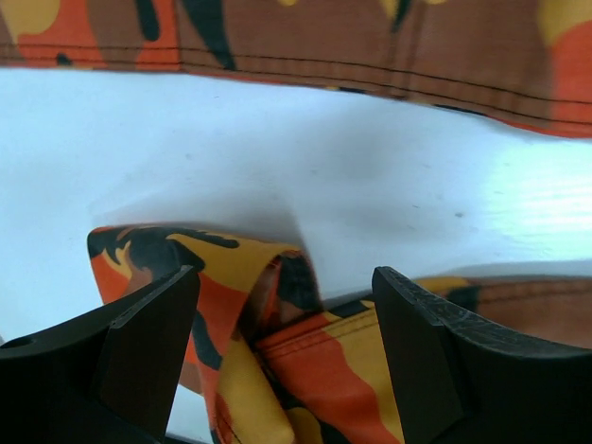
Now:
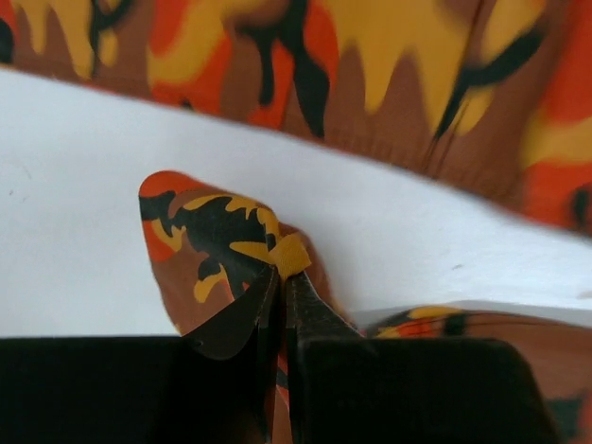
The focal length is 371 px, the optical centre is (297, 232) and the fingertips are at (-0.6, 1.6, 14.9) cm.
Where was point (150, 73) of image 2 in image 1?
[12, 29]
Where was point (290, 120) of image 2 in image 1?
[189, 52]
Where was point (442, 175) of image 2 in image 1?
[412, 89]
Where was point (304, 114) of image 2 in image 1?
[204, 39]
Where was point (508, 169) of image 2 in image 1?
[513, 62]
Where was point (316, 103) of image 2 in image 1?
[213, 19]
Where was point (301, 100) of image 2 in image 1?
[193, 21]
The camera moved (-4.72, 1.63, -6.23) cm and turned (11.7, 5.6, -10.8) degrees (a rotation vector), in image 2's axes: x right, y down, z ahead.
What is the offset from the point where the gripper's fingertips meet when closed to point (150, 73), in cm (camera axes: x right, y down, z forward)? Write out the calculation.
Same point in image 1: (12, 29)
Lens distortion: small
With the camera's turn undone = (12, 29) rotated by (-11.7, -5.6, 10.8) degrees = (20, 58)
Parallax in x = 20 - 150 = -130 px
Pixels from centre = 20 - 297 = -277 px
Depth = (focal length · move right - pixels from centre · move ahead) / parallax = (371 · (-4.72) - (-277) · (-6.23)) / (-130) = (-1751.12 - 1725.71) / (-130) = -3476.83 / (-130) = 26.7 cm
Right of the camera = (x - centre x) · depth / focal length = (150 - 297) · 26.7 / 371 = -10.6 cm
Down from the camera = (y - centre y) · depth / focal length = (73 - 232) · 26.7 / 371 = -11.4 cm
From the fingertips = (right, down, depth) - fingertips = (-10.6, -11.4, 26.7) - (-0.6, 1.6, 14.9) = (-10.0, -13.0, 11.8) cm
Between the fingers? no
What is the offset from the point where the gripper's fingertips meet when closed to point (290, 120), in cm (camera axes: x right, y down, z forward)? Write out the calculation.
Same point in image 1: (189, 52)
Lens distortion: small
With the camera's turn undone = (189, 52) rotated by (-11.7, -5.6, 10.8) degrees = (186, 115)
Parallax in x = 186 - 290 = -104 px
Pixels from centre = 186 - 297 = -111 px
Depth = (focal length · move right - pixels from centre · move ahead) / parallax = (371 · (-4.72) - (-111) · (-6.23)) / (-104) = (-1751.12 - 691.53) / (-104) = -2442.65 / (-104) = 23.5 cm
Right of the camera = (x - centre x) · depth / focal length = (290 - 297) · 23.5 / 371 = -0.4 cm
Down from the camera = (y - centre y) · depth / focal length = (120 - 232) · 23.5 / 371 = -7.1 cm
From the fingertips = (right, down, depth) - fingertips = (-0.4, -7.1, 23.5) - (-0.6, 1.6, 14.9) = (0.2, -8.7, 8.6) cm
Between the fingers? no
